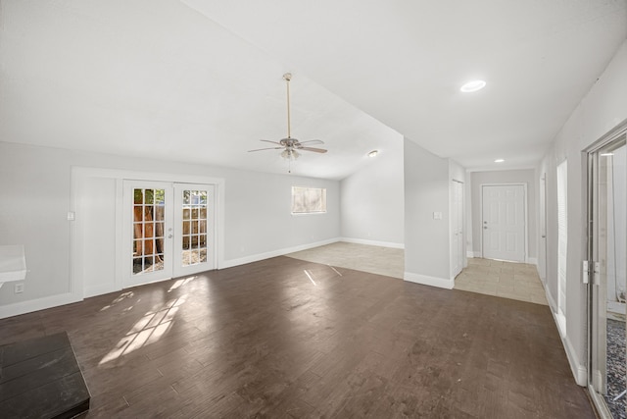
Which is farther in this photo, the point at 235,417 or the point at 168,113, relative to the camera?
the point at 168,113

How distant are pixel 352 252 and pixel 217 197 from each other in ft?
13.7

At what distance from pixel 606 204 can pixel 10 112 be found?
5.85m

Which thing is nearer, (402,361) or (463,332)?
(402,361)

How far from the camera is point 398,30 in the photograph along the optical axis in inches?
47.9

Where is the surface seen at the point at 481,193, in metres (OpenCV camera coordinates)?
(4.32, -0.40, 6.34)

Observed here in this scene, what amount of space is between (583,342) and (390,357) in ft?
5.04

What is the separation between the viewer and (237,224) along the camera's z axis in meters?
6.08

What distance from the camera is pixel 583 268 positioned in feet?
6.35

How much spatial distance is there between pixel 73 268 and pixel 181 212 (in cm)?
185

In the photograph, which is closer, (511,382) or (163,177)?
(511,382)

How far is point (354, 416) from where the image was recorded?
1.73 m

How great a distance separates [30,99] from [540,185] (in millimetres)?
7572

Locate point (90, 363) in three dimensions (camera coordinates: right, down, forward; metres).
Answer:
(-2.14, 1.47, 2.37)

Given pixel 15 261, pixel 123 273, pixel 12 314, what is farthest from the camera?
pixel 123 273

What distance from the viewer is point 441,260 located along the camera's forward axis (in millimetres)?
4352

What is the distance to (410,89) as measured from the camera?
6.08 ft

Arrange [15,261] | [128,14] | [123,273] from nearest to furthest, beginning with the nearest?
[15,261]
[128,14]
[123,273]

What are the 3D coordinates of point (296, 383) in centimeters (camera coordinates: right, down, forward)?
(-14, 146, 207)

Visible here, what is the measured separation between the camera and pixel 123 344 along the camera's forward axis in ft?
8.80

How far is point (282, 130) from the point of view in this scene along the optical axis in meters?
4.56

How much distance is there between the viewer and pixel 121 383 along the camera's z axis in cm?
211

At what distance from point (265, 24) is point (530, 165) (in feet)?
21.7
